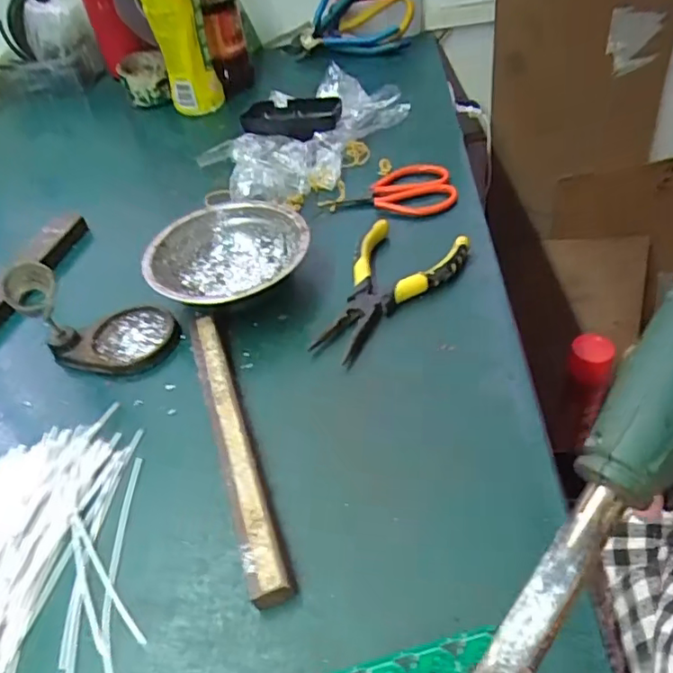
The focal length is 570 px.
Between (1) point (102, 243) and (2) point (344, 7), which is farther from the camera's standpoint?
(1) point (102, 243)

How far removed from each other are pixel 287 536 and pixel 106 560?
100 mm

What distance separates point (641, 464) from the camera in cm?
19.6

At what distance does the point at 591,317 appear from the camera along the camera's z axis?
99.2 centimetres

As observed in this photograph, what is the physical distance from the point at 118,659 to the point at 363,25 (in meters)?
0.63

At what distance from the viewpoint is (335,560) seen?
0.30 meters

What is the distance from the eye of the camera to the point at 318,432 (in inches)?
14.22

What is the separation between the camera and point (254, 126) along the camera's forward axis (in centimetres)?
58.7

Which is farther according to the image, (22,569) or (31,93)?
(31,93)

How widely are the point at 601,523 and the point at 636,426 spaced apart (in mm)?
36

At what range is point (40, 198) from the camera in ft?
3.08

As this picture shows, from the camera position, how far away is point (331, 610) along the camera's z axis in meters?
0.28

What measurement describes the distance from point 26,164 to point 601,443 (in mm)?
927

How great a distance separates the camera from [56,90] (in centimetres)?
76.3

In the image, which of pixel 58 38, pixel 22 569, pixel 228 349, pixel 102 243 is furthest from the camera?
pixel 102 243

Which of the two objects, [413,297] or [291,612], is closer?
[291,612]

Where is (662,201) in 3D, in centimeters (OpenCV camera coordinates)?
(48.2, -20.0, 84.7)

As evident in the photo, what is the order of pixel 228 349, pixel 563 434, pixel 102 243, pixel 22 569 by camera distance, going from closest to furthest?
pixel 22 569
pixel 228 349
pixel 563 434
pixel 102 243

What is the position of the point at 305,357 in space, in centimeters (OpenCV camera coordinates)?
(-2.2, 1.5, 40.3)

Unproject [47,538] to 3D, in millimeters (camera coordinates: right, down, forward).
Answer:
(-164, 114, 325)

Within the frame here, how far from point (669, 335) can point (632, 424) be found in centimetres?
3.7

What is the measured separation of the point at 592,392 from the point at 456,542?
2.264ft

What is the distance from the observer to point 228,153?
1.895 feet
